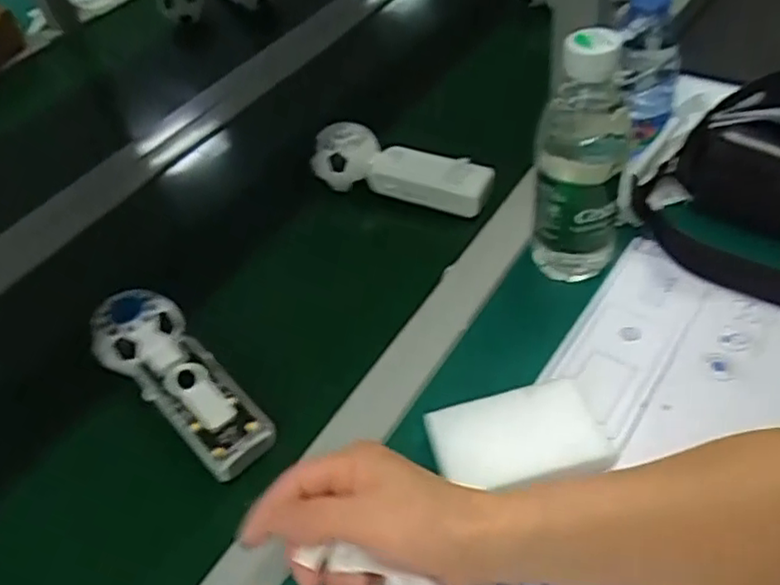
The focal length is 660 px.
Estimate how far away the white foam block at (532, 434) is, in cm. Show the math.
Edges: (435, 460), (598, 424)
Physical size ≈ 10.4 cm
Size in the image = √((598 − 435)² + (460 − 424)²) = 167 px
Depth = focal length × physical size ÷ size in the image = 660 × 10.4 ÷ 167 = 41.1 cm
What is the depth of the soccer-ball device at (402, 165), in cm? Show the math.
Edges: (314, 149), (490, 192)
Physical size ≈ 16.2 cm
Size in the image = √((490 − 314)² + (192 − 149)²) = 181 px
Depth = focal length × physical size ÷ size in the image = 660 × 16.2 ÷ 181 = 59.1 cm
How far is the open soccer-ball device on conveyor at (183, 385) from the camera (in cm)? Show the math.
Edges: (106, 298), (249, 466)
Physical size ≈ 15.4 cm
Size in the image = √((249 − 106)² + (466 − 298)²) = 221 px
Depth = focal length × physical size ÷ size in the image = 660 × 15.4 ÷ 221 = 46.0 cm
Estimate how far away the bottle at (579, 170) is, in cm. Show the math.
Edges: (586, 27), (578, 282)
Physical size ≈ 17.8 cm
Size in the image = √((586 − 578)² + (282 − 27)²) = 255 px
Depth = focal length × physical size ÷ size in the image = 660 × 17.8 ÷ 255 = 46.1 cm
